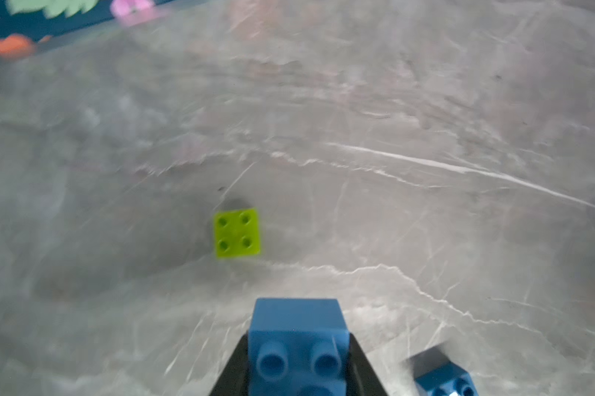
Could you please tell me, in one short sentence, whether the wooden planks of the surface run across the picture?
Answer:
The surface isn't wooden planks; it is grey with a marble-like pattern of pale veins.
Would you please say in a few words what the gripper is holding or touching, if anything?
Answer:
A blue toy brick
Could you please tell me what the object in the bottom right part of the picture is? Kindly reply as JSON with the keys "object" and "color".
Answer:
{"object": "toy building brick", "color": "blue"}
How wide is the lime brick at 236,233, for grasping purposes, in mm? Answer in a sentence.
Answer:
The real-world width of the lime brick at 236,233 is close to 32 mm.
